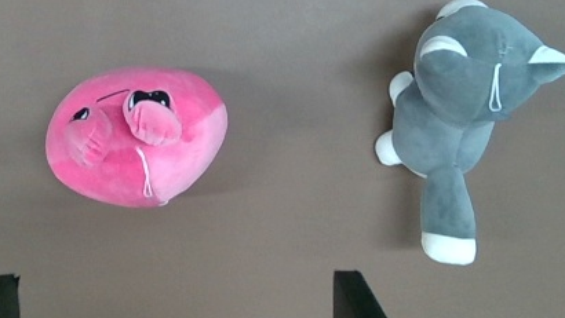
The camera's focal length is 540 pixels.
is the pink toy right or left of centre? Left
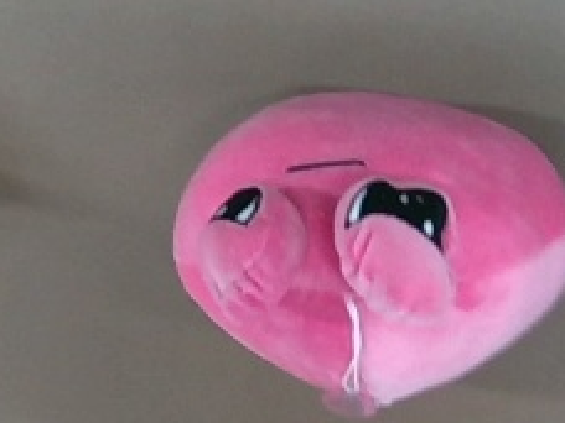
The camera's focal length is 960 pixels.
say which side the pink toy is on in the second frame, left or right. Right
